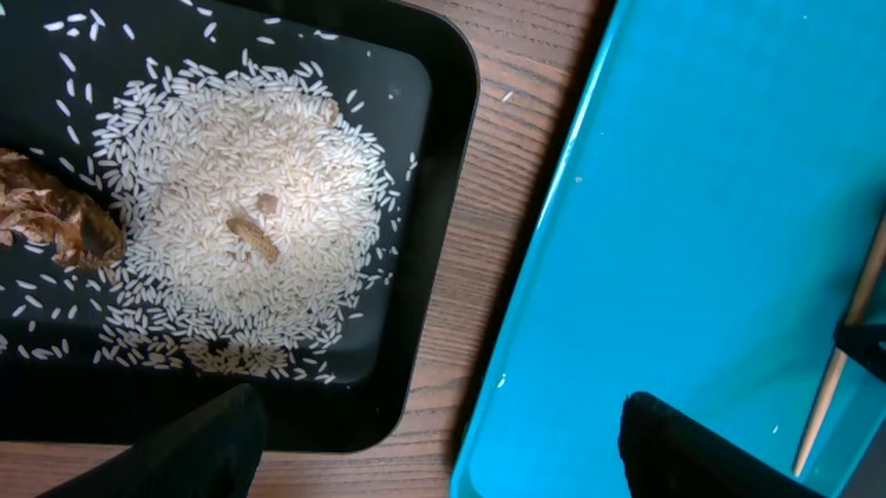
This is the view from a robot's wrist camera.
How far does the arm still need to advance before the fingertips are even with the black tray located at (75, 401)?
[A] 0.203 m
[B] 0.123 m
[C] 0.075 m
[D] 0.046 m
[C] 0.075 m
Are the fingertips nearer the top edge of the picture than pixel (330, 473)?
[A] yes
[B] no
[A] yes
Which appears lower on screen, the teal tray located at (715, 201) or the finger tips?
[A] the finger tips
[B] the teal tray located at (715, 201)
[A] the finger tips
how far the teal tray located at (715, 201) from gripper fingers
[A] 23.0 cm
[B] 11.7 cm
[A] 23.0 cm
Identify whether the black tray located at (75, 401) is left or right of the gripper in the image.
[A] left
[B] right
[A] left
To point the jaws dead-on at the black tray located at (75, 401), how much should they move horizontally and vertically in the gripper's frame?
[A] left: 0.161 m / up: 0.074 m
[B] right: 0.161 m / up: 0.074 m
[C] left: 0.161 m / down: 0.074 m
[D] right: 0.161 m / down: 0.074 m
[C] left: 0.161 m / down: 0.074 m
